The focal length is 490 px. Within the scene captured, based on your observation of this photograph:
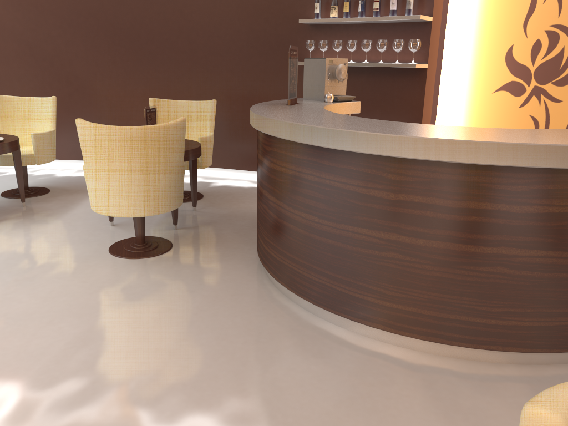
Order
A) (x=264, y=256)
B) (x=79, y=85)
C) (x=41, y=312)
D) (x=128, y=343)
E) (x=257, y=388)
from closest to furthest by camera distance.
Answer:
(x=257, y=388) < (x=128, y=343) < (x=41, y=312) < (x=264, y=256) < (x=79, y=85)

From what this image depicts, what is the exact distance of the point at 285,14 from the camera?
17.8 ft

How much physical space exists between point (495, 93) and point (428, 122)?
2.54 feet

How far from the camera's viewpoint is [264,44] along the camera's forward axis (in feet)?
18.4

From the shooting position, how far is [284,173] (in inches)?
111

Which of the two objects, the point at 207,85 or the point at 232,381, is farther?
the point at 207,85

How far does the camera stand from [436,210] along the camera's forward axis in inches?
88.9

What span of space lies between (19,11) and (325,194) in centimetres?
544

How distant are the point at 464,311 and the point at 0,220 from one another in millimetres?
3981

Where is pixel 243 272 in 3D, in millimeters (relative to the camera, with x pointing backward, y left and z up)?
(-3413, 279, -414)

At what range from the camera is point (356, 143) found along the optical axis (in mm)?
2315

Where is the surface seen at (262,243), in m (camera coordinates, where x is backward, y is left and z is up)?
(-3.29, 0.14, -0.21)

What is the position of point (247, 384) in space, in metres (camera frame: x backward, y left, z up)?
(-2.23, 0.16, -0.78)

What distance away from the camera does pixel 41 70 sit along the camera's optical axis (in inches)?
245

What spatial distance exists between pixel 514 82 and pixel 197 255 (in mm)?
3573

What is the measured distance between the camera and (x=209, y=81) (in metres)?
5.94

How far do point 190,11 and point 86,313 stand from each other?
4163 mm

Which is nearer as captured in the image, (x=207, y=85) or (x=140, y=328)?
(x=140, y=328)

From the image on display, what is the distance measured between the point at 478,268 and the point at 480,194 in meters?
0.35

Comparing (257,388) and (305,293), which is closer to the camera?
(257,388)

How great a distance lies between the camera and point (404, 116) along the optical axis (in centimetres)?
501

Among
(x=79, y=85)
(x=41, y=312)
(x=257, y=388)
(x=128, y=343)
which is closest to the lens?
(x=257, y=388)

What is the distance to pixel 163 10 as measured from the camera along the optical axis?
19.1 feet
